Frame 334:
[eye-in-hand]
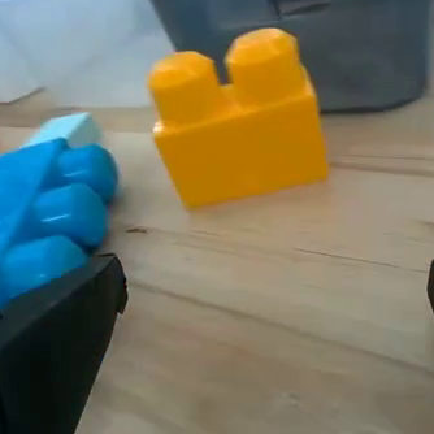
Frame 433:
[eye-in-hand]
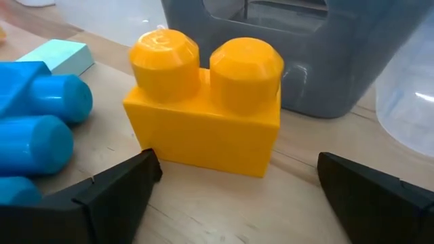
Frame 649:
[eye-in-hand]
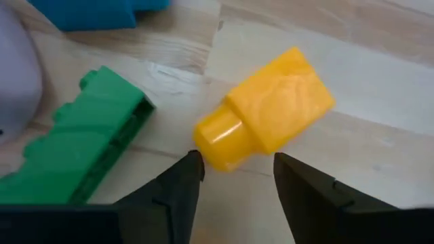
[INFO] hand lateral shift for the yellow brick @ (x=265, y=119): right: 0.9cm
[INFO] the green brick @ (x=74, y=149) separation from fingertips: 6.9cm
